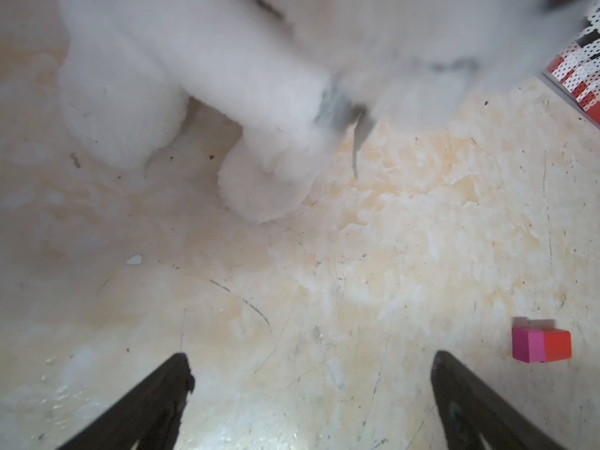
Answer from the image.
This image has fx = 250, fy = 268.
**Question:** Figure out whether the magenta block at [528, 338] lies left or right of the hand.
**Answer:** Right

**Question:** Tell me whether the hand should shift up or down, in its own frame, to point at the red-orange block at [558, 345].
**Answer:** Down

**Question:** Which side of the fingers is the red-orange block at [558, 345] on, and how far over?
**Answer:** Right: 28.3cm

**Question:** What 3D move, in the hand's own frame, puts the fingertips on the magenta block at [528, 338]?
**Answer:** Right: 22.9cm, then down: 13.1cm, then forward: 12.0cm

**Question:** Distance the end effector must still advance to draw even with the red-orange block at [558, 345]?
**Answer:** 13.2cm

